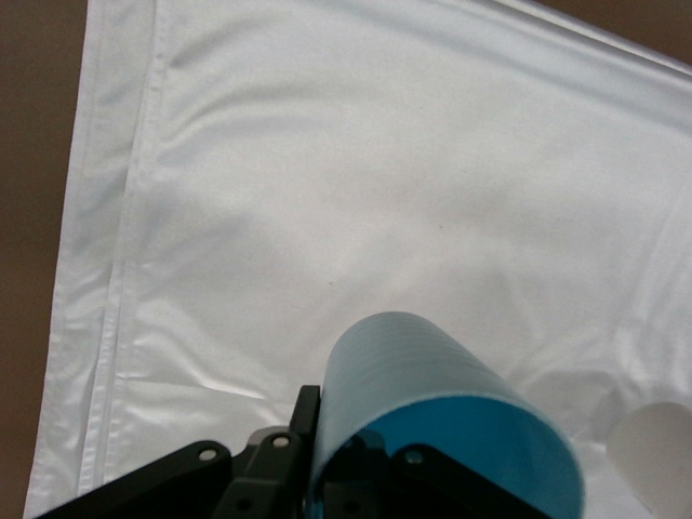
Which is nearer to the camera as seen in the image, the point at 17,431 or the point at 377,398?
the point at 377,398

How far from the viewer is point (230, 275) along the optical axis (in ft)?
1.112

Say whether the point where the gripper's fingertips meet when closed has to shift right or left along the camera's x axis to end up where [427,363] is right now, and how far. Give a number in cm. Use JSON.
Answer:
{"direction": "right", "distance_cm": 3.5}

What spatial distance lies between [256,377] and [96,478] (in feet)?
0.601

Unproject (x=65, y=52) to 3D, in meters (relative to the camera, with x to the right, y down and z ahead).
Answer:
(-0.193, -0.144, 0.282)

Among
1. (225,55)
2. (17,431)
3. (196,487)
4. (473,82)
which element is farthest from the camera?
(17,431)

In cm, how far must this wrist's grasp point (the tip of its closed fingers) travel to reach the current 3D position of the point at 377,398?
5.8

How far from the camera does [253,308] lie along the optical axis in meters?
0.350

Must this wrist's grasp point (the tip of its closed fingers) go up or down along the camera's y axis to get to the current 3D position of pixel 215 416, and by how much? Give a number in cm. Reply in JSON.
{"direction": "down", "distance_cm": 7.6}

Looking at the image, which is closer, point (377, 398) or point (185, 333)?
point (377, 398)

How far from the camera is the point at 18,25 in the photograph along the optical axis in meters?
0.275

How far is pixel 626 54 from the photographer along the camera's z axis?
315 millimetres

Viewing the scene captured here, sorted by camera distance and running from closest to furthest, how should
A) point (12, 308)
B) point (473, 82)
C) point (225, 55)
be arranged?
point (225, 55), point (473, 82), point (12, 308)

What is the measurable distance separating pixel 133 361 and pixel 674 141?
486mm

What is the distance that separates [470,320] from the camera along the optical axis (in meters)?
0.374

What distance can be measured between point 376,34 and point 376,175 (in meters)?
0.099

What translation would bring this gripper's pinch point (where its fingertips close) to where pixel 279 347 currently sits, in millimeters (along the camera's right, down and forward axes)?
(-50, 10, 199)

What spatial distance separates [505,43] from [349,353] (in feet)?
0.878

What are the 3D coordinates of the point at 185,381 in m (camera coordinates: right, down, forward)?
(-0.143, 0.102, 0.364)

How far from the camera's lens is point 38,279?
0.328 meters

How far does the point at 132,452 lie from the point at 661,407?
0.521 metres

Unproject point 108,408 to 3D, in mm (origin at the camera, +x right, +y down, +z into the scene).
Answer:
(-212, 127, 366)

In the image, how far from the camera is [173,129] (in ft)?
0.987

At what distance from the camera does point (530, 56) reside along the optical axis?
0.309 metres

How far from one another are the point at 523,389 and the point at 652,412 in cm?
14.6

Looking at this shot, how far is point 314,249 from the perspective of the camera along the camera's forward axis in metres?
0.339

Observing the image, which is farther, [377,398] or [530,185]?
[530,185]
